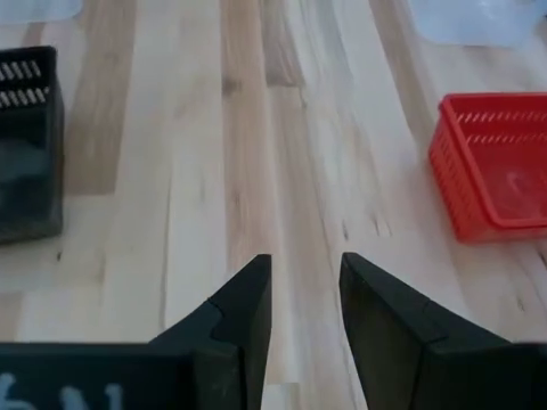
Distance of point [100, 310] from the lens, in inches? Roughly 9.9 in.
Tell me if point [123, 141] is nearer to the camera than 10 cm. no
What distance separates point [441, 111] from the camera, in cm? I'd estimate 29.1 cm.
